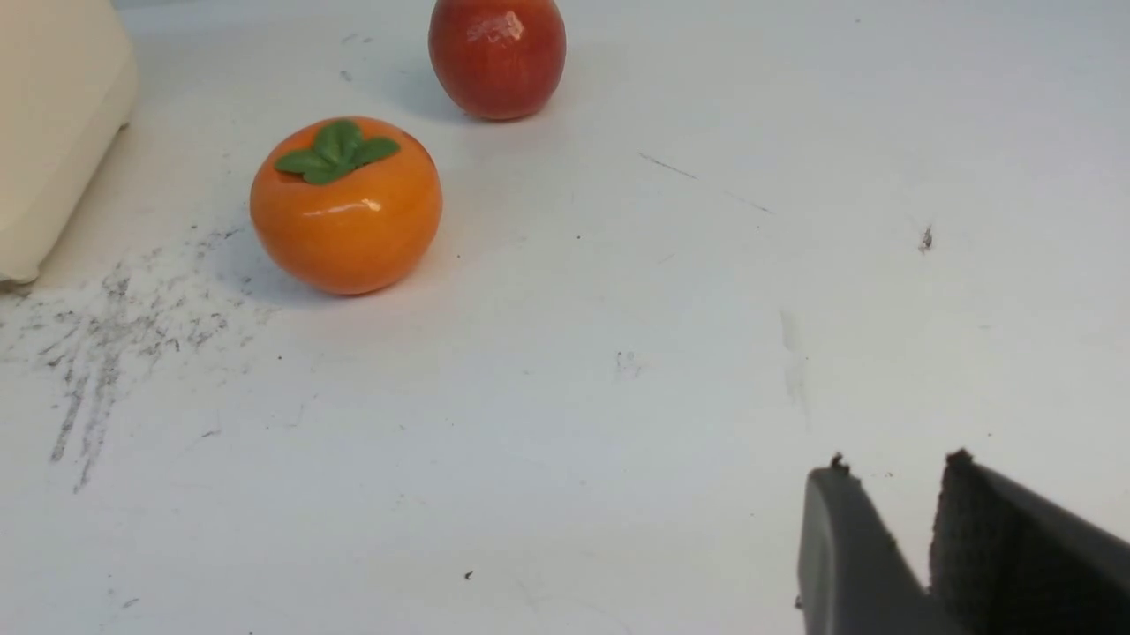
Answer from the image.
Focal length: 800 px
the persimmon near (347, 197) span across: 3.2 in
lens-to-persimmon near (347, 197) distance: 13.1 in
